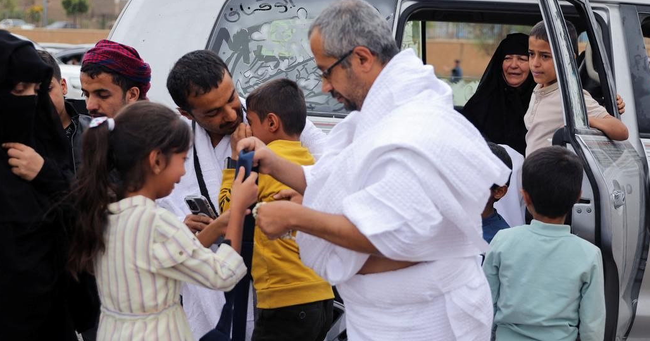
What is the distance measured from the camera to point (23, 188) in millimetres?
2275

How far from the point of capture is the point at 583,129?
3.51 metres

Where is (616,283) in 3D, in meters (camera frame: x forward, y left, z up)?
(3.30, -1.21, -0.47)

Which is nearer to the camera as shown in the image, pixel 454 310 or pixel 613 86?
pixel 454 310

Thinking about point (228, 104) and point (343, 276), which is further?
point (228, 104)

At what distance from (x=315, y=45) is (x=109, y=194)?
29.9 inches

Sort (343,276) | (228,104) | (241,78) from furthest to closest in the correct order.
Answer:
(241,78), (228,104), (343,276)

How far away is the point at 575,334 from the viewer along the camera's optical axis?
2.99 m

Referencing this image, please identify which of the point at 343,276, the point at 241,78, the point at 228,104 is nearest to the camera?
the point at 343,276

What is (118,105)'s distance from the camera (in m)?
3.16

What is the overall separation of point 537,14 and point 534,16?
30cm

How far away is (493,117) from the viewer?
4.99m

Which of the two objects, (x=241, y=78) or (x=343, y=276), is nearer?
(x=343, y=276)

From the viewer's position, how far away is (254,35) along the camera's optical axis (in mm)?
3840

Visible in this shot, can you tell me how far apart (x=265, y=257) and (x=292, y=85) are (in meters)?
0.64

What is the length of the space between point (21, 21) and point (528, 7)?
70.4m

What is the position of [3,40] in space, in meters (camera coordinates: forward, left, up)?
(2.24, 0.92, 0.37)

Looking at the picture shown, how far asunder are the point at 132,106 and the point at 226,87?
647 millimetres

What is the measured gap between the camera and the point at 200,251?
2.32 meters

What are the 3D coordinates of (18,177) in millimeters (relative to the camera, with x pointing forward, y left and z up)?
(2276, 892, -20)

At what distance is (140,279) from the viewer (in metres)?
2.31

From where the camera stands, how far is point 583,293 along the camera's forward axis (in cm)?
295

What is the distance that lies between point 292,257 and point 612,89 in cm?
191
